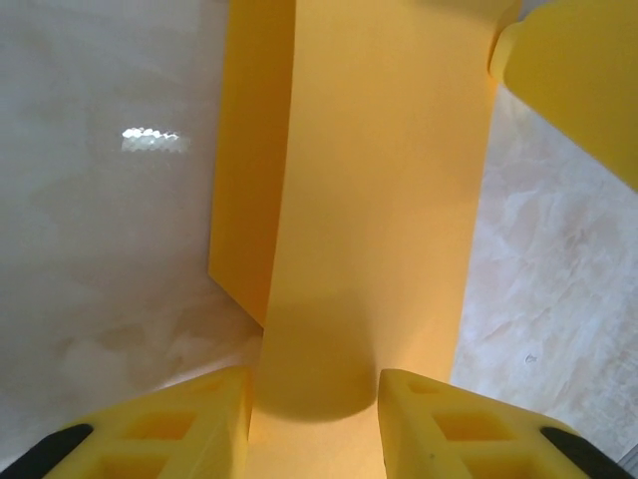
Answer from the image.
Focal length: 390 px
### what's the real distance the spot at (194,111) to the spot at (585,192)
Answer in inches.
about 7.5 inches

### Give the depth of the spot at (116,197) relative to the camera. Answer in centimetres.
about 7.7 centimetres

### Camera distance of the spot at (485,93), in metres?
about 0.119 metres

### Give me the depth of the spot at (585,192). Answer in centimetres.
about 18.9 centimetres

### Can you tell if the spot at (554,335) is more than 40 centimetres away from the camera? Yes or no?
no

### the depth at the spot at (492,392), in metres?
about 0.201 metres

